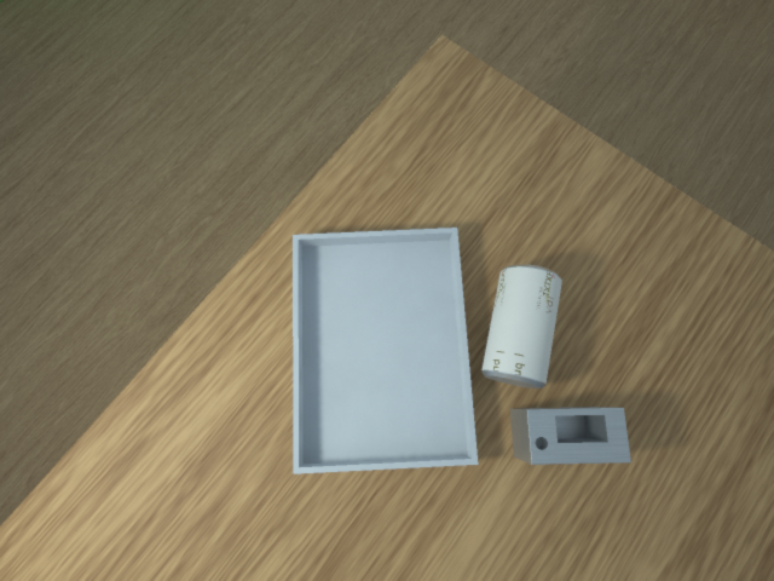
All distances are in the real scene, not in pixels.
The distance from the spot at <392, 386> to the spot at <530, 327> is 16.2 cm.
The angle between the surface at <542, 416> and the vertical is 90 degrees.
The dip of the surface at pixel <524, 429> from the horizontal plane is 88 degrees.
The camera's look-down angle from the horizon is 77 degrees.
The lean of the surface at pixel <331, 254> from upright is 90 degrees.
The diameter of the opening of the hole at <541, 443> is 1.2 cm.
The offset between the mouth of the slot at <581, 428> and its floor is 4.9 cm.
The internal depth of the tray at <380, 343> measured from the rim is 2.5 cm.
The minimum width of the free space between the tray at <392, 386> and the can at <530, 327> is 1.3 cm.
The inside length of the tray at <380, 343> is 24.4 cm.
